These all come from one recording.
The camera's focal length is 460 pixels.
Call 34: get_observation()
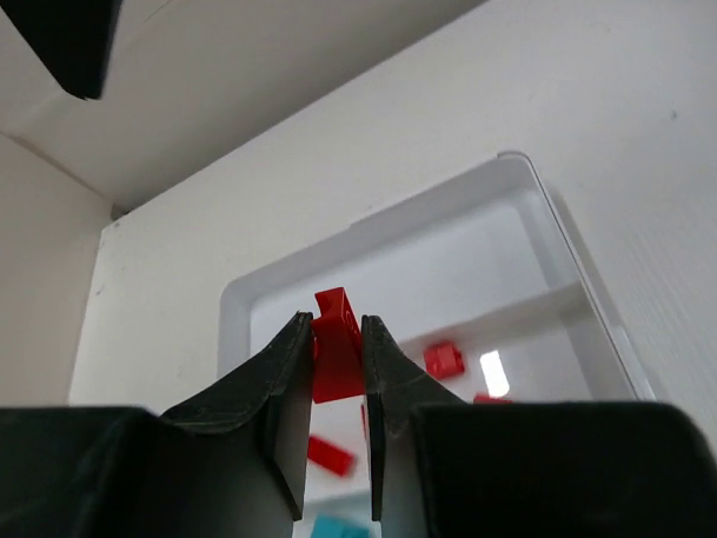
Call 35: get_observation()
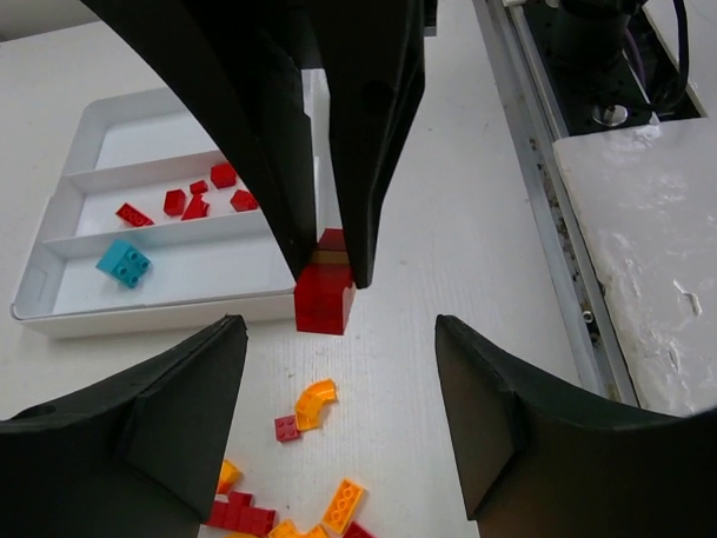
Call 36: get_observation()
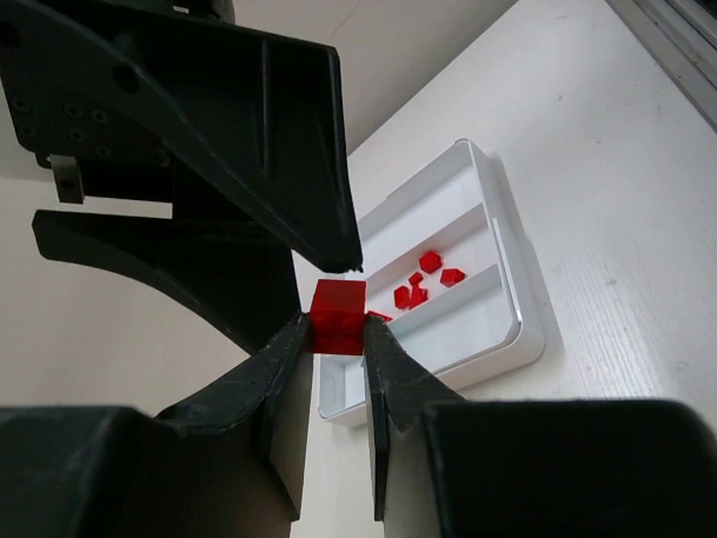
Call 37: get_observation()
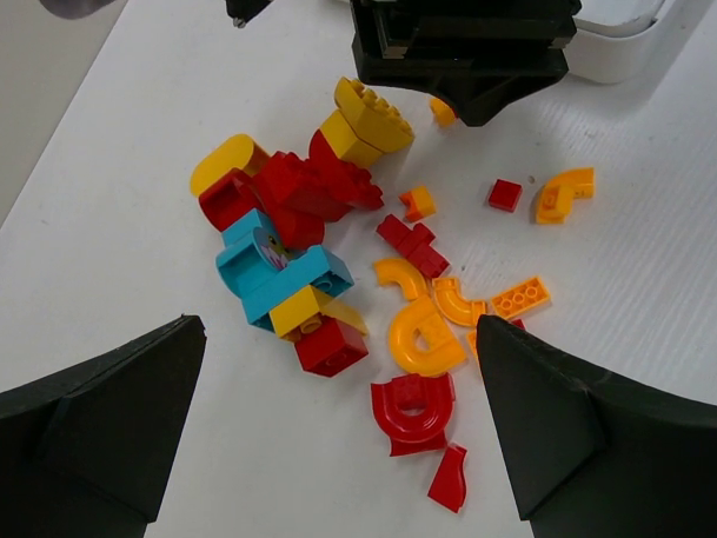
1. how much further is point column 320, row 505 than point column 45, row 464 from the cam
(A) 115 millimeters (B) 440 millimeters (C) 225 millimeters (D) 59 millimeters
(C)
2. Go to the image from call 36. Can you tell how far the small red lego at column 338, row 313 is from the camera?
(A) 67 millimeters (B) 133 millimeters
(B)
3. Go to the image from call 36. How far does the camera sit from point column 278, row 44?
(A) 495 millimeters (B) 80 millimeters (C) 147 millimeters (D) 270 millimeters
(C)
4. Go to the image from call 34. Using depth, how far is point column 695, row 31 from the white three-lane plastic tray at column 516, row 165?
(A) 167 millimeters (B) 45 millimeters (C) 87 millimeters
(A)
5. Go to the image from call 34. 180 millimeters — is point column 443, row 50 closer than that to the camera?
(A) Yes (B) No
(B)
